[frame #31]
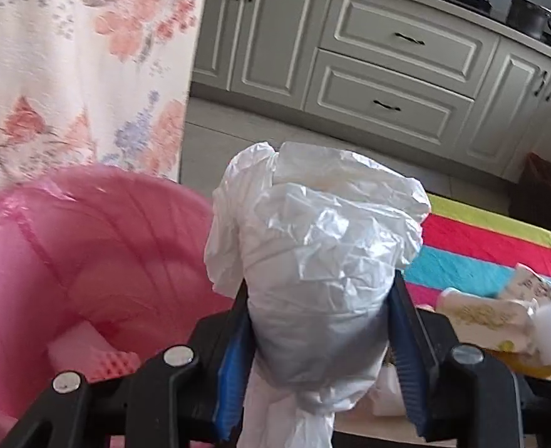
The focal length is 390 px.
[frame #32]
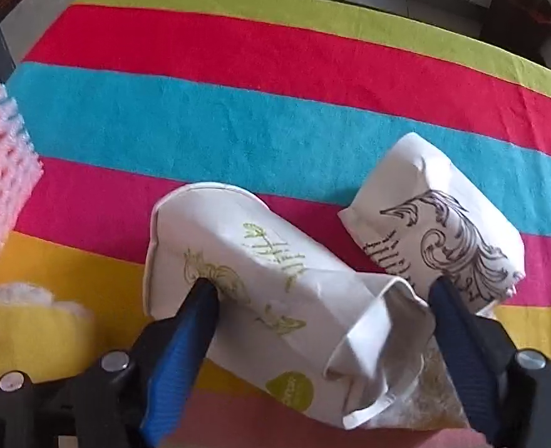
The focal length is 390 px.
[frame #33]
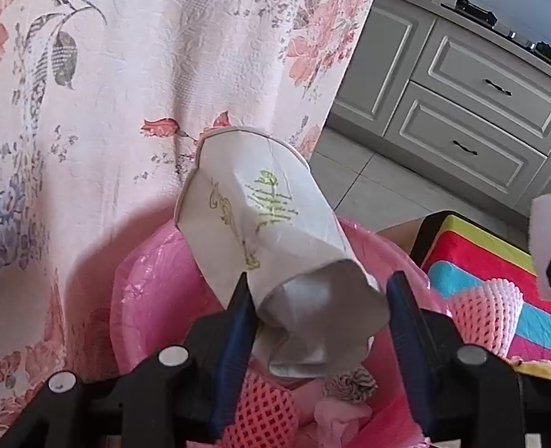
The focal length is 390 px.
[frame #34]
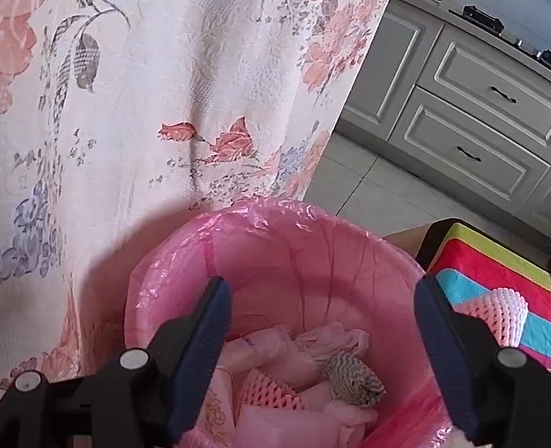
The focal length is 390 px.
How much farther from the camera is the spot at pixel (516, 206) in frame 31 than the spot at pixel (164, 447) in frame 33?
1.505 m

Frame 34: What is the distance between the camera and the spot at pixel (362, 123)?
1.787 m

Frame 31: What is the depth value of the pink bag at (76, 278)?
0.362 m

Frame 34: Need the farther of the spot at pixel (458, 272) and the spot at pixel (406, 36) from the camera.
the spot at pixel (406, 36)

